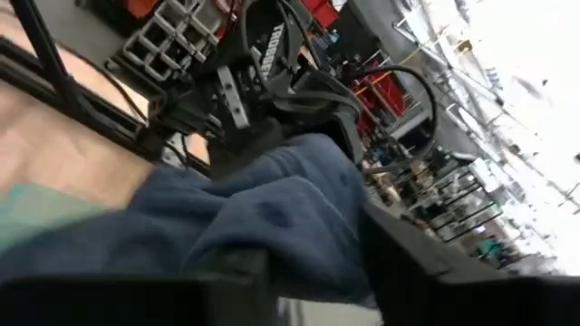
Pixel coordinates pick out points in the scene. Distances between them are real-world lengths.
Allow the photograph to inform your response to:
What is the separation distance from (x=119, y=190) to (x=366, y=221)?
19.90 inches

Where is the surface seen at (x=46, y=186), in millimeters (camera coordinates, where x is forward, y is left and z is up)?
(403, 338, -30)

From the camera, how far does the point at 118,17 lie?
7.220ft

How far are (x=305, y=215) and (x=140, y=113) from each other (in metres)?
0.63

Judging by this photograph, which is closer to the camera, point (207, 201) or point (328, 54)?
point (207, 201)

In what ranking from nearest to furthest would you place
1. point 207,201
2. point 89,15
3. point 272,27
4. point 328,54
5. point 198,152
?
1. point 207,201
2. point 272,27
3. point 198,152
4. point 89,15
5. point 328,54

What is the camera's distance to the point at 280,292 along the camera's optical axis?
3.54 inches

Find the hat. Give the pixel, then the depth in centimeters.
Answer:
(271, 217), 8.9 centimeters

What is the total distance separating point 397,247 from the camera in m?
0.07

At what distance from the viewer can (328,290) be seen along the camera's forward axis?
0.305 ft

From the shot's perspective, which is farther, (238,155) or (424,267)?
(238,155)

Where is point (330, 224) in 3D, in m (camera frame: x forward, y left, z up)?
(0.100, -0.014, -0.020)

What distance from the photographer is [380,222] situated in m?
0.09

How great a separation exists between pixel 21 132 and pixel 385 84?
4.80m

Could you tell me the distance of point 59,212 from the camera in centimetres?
39.6

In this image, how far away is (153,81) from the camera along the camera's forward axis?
1965 millimetres

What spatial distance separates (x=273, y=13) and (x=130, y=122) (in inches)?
13.98

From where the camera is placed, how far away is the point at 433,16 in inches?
184.15
